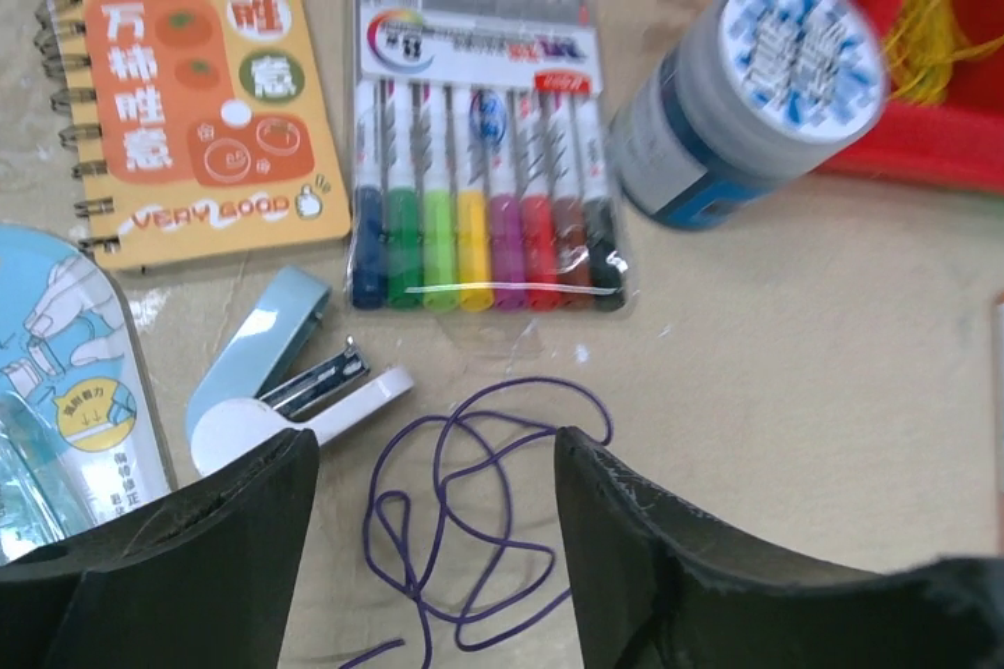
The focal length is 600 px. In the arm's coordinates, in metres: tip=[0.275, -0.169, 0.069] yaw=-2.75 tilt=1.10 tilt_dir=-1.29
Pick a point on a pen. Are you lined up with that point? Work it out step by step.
Pen: pixel (441, 296)
Where the gripper would land if it went straight down: (404, 456)
Gap right in the picture: about 0.010 m
Gap up in the picture: about 0.053 m
Picture right, in the arm's axes = (cos(yaw), sin(yaw)) = (cos(-2.75), sin(-2.75)) = (-0.924, -0.382)
Picture up, in the arm's axes = (-sin(yaw), cos(yaw)) = (0.382, -0.924)
Move = gap right * picture right + gap up * picture up = 0.010 * (-0.924, -0.382) + 0.053 * (0.382, -0.924) = (0.011, -0.053) m
Target = tip + move = (0.275, -0.169) + (0.011, -0.053) = (0.286, -0.222) m
Length of the move = sqrt(0.011^2 + (-0.053)^2) = 0.054 m
Lined up (within 0.02 m)? 0.054 >= 0.02, so no
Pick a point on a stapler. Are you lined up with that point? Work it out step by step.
Stapler: pixel (244, 407)
Where the gripper would land if it went straight down: (404, 456)
Gap right in the picture: about -0.048 m
Gap up in the picture: about 0.011 m
Picture right, in the arm's axes = (cos(yaw), sin(yaw)) = (cos(-2.75), sin(-2.75)) = (-0.924, -0.382)
Picture up, in the arm's axes = (-sin(yaw), cos(yaw)) = (0.382, -0.924)
Move = gap right * picture right + gap up * picture up = -0.048 * (-0.924, -0.382) + 0.011 * (0.382, -0.924) = (0.049, 0.008) m
Target = tip + move = (0.275, -0.169) + (0.049, 0.008) = (0.324, -0.161) m
Length of the move = sqrt(0.049^2 + 0.008^2) = 0.050 m
Lined up (within 0.02 m)? 0.050 >= 0.02, so no
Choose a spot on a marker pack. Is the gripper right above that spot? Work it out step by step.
Marker pack: pixel (487, 222)
Where the gripper would land if it went straight down: (404, 456)
Gap right in the picture: about 0.025 m
Gap up in the picture: about 0.082 m
Picture right, in the arm's axes = (cos(yaw), sin(yaw)) = (cos(-2.75), sin(-2.75)) = (-0.924, -0.382)
Picture up, in the arm's axes = (-sin(yaw), cos(yaw)) = (0.382, -0.924)
Move = gap right * picture right + gap up * picture up = 0.025 * (-0.924, -0.382) + 0.082 * (0.382, -0.924) = (0.008, -0.085) m
Target = tip + move = (0.275, -0.169) + (0.008, -0.085) = (0.283, -0.254) m
Length of the move = sqrt(0.008^2 + (-0.085)^2) = 0.085 m
Lined up (within 0.02 m)? 0.085 >= 0.02, so no
